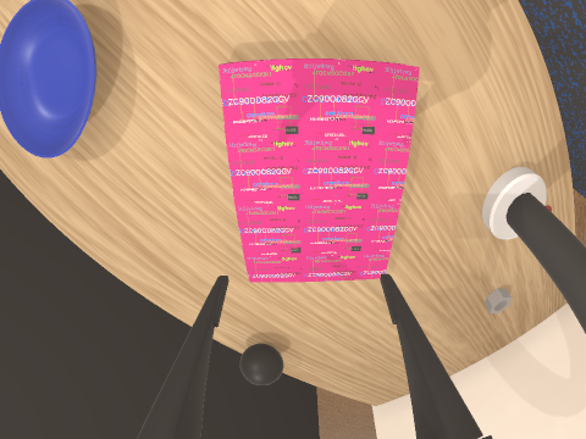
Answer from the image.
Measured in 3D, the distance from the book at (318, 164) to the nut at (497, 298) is 14.0 inches.
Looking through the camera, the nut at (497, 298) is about 13.3 inches away.
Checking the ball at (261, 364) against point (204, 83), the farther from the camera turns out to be the ball at (261, 364).
